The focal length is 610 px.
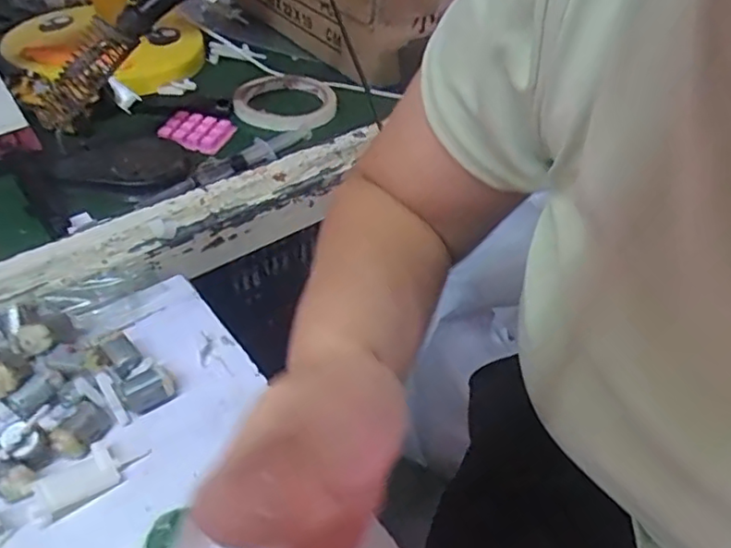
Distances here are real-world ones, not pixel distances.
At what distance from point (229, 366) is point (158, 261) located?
0.373ft

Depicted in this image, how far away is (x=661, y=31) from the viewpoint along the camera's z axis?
0.680ft

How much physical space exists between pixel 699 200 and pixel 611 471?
0.13 meters

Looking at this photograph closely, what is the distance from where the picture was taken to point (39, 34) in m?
0.66

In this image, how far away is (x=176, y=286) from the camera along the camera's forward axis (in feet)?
1.43

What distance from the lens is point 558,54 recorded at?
243 mm

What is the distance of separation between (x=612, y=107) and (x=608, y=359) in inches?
3.95

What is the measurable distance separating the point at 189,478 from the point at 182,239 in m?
0.19

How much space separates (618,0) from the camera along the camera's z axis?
0.720ft

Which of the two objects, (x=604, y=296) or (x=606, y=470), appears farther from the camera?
(x=606, y=470)

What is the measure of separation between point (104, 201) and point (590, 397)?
38.6 cm

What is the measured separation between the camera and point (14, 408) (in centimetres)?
34.6

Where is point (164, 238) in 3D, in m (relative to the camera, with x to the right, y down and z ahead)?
(-0.144, -0.025, 0.449)

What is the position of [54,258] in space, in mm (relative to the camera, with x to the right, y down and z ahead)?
(-212, -11, 430)

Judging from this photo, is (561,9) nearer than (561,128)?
Yes

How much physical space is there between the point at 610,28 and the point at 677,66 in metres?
0.03

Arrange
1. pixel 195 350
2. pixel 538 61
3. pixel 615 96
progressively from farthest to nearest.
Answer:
pixel 195 350 > pixel 538 61 > pixel 615 96

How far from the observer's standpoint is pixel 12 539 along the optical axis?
12.08 inches

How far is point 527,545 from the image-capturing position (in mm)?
419

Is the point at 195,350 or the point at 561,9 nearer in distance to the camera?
the point at 561,9

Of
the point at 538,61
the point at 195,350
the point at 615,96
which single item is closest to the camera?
the point at 615,96

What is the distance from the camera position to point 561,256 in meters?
0.28

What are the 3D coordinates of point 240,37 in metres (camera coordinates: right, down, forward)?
(-0.143, -0.274, 0.717)
